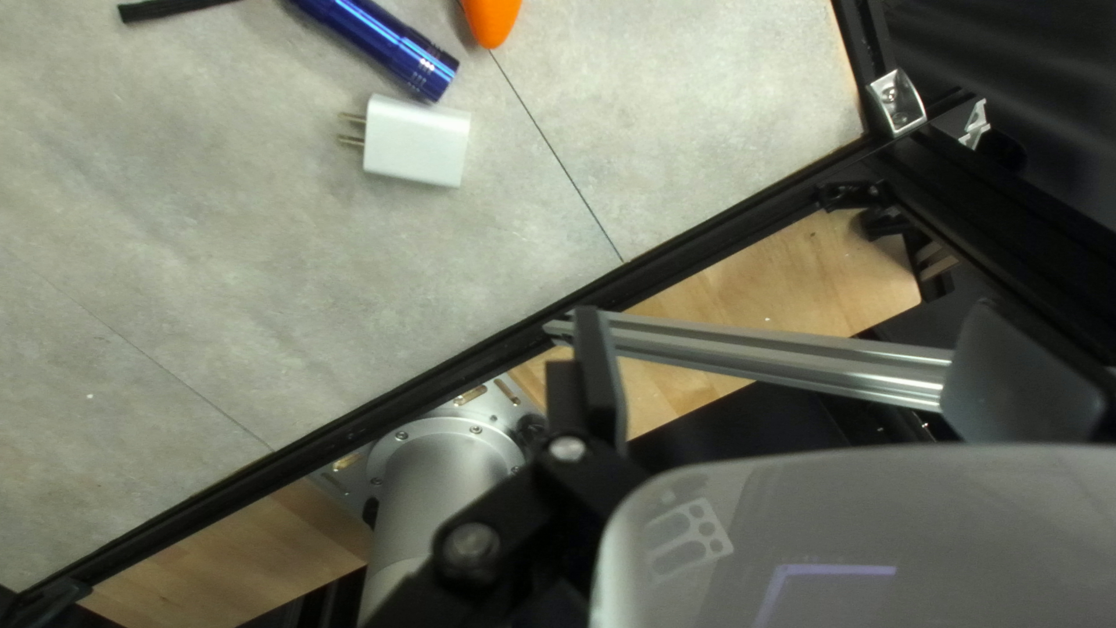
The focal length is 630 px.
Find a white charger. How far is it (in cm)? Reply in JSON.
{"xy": [412, 142], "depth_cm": 32.5}
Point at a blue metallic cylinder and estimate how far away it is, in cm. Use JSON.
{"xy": [381, 46], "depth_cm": 30.4}
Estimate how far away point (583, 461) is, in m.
0.103
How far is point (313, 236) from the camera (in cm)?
37.9
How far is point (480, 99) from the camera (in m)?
0.340
